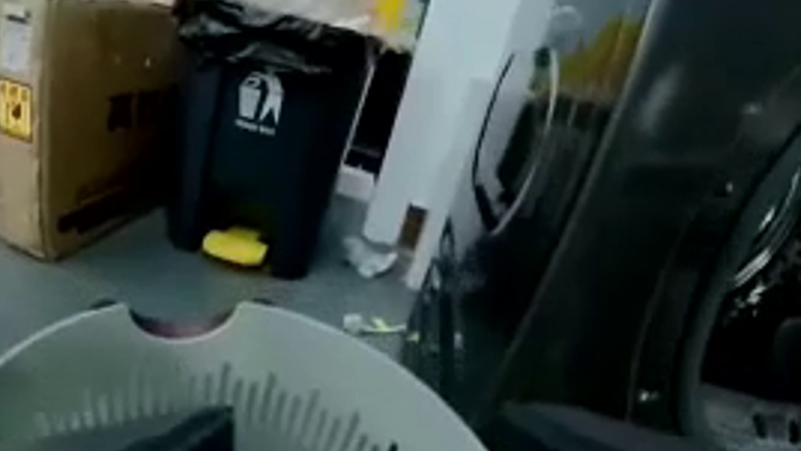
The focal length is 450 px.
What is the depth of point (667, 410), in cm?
26.6
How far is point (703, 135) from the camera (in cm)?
21.2
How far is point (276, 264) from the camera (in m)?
0.94
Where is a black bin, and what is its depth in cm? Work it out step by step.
Location: (267, 138)
Edges: (181, 120), (340, 161)
Size in pixels = √((340 − 181)² + (161 − 120)²) = 164 px
Physical size ≈ 31.8 cm
Depth = focal length × physical size / size in pixels = 450 × 31.8 / 164 = 87.3 cm
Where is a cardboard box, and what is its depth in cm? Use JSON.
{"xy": [28, 106], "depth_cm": 62.2}
